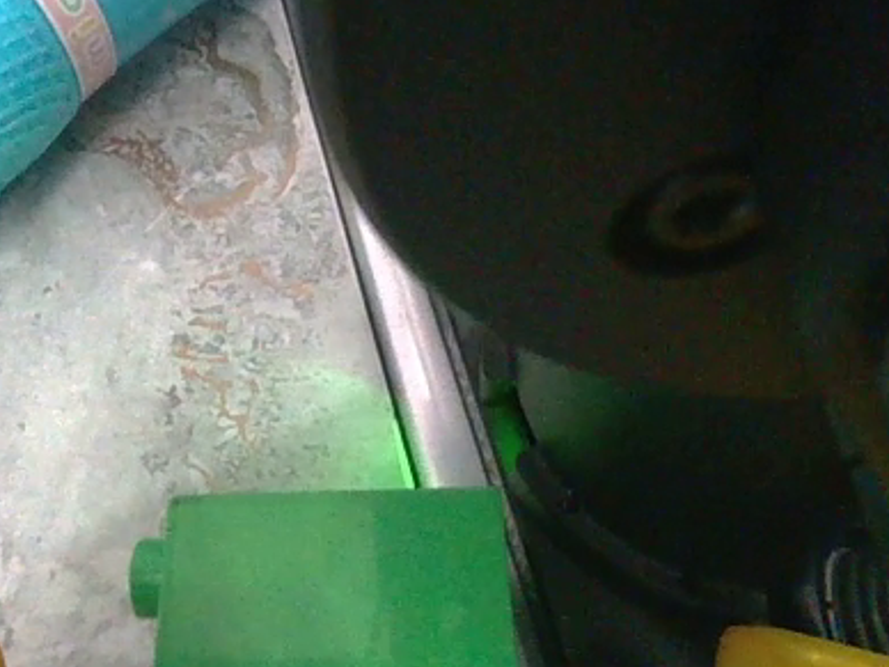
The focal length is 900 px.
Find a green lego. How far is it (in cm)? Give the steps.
Pixel: (333, 661)
Edge pixels: (157, 648), (515, 643)
Apparent size = sqrt((515 - 157)^2 + (648 - 643)^2) = 358 px
Physical size ≈ 3.9 cm
Distance from the camera = focal length * physical size / apparent size = 900 * 3.9 / 358 = 9.8 cm
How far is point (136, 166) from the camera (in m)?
0.168
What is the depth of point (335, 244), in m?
0.157
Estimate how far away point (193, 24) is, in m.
0.185
